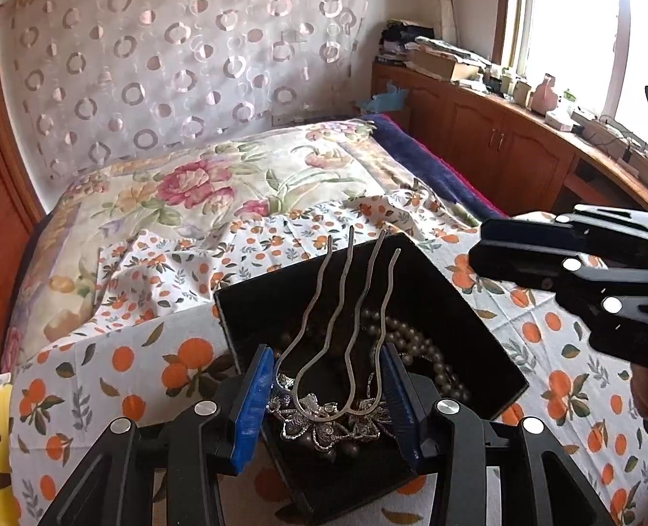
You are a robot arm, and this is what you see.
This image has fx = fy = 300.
For this image, determine the depth of point (x=430, y=325). In inches, please. Round it. Digits only. 7
Tell me: point (x=284, y=333) or point (x=295, y=261), which is nearer the camera? point (x=284, y=333)
Relative to the camera, is point (x=105, y=424) farther off than point (x=425, y=249)? Write 1 for yes and 0 for no. 0
Point (x=491, y=193) — depth, in inches? Round it. Digits only. 52
Give me the depth of point (x=398, y=34). In inches, please. Round it. Digits only. 59
